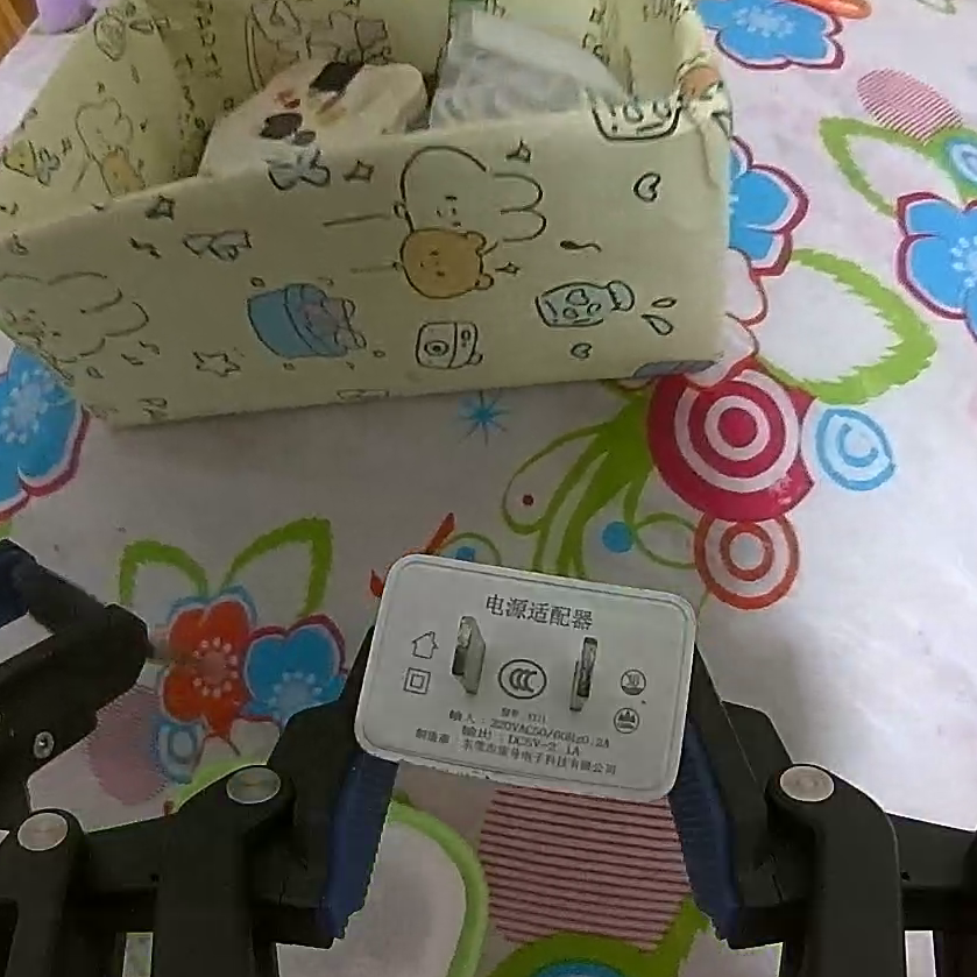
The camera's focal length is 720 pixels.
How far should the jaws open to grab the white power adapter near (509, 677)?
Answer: 26mm
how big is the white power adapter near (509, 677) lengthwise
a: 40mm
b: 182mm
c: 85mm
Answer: a
